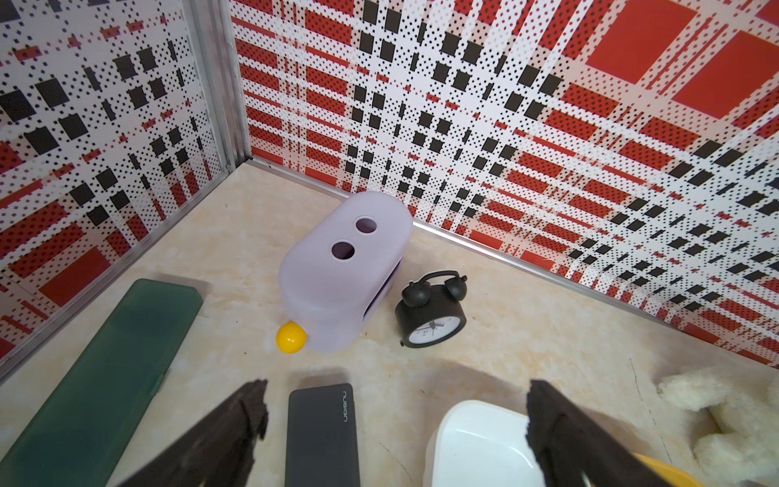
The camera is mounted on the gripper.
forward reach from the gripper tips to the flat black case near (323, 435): 10.1 cm.
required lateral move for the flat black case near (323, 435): Left.
